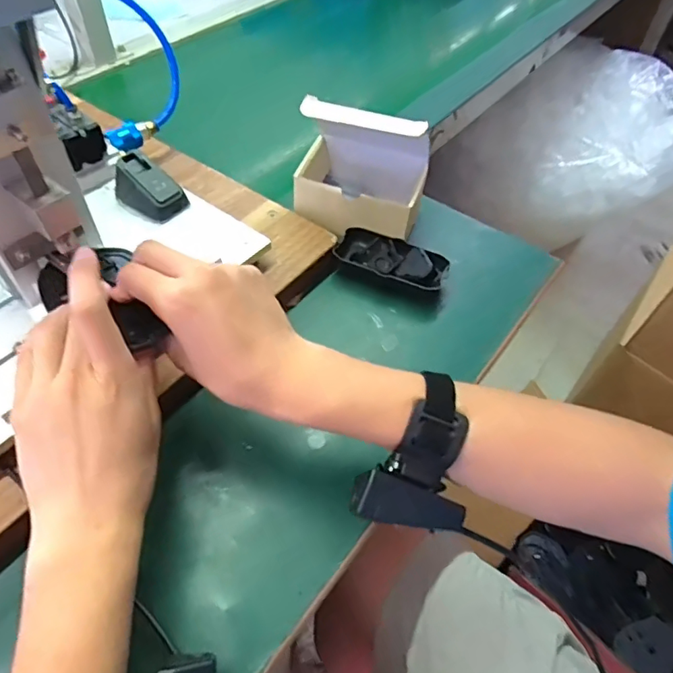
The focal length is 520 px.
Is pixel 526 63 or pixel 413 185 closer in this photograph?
pixel 413 185

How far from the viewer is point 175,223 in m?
0.487

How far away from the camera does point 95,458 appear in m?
0.290

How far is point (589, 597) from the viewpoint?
0.837m

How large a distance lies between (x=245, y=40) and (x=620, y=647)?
3.816ft

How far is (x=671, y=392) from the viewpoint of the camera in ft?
2.936

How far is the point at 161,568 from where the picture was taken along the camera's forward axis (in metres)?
0.349

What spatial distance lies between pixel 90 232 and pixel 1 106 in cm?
11.0

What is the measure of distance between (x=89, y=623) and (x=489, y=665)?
1.143 feet

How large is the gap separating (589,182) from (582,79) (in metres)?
0.272

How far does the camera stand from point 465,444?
12.78 inches

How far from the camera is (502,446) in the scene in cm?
32.0

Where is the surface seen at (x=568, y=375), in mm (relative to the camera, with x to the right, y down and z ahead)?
(610, 104, 1369)

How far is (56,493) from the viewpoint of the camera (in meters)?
0.282

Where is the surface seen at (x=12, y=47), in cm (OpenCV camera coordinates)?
(-18.6, -16.6, 30.0)

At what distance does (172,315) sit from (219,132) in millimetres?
805

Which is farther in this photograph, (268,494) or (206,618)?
(268,494)

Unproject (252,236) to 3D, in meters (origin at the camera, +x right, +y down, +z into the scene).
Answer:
(-0.077, -0.092, 0.481)

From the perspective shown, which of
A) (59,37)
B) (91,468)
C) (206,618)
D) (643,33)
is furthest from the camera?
(643,33)

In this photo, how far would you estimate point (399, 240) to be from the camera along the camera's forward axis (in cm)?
52.1

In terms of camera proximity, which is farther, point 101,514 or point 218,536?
point 218,536

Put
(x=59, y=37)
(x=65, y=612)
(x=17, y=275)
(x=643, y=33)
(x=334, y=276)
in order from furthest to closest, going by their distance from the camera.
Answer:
(x=643, y=33) → (x=59, y=37) → (x=334, y=276) → (x=17, y=275) → (x=65, y=612)

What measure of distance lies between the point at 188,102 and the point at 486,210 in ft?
2.272
